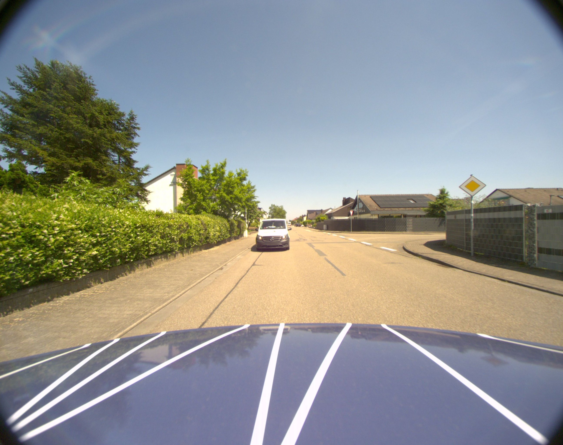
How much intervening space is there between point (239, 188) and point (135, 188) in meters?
10.7

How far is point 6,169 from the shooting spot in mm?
5291

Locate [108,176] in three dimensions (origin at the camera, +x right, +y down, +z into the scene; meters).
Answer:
(-11.85, -3.28, 13.46)

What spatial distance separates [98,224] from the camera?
4.75 metres

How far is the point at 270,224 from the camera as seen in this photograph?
506 inches

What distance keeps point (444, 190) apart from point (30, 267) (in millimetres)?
34290

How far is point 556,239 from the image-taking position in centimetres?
544

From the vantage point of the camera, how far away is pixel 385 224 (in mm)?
26175

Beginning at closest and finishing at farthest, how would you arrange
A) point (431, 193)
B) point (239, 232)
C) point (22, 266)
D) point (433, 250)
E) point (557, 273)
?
point (22, 266) < point (557, 273) < point (433, 250) < point (239, 232) < point (431, 193)

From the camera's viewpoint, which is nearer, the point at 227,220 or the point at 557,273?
the point at 557,273

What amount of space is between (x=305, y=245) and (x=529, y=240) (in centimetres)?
1048

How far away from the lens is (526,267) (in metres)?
6.19

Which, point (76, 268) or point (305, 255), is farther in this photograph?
point (305, 255)

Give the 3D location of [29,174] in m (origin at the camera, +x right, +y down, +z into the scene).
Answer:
(-18.39, -3.62, 14.38)

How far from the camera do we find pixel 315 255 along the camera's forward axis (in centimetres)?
1008

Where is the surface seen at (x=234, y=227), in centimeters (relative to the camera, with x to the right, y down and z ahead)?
(-404, 26, 1671)

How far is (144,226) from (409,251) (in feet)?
38.7

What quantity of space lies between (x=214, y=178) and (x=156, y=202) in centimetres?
1406

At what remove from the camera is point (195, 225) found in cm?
977

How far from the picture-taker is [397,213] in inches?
1285

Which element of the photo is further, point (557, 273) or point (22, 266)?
point (557, 273)

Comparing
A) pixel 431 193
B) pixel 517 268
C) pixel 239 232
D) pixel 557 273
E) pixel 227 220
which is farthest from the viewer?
pixel 431 193

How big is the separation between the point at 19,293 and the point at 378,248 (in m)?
14.1
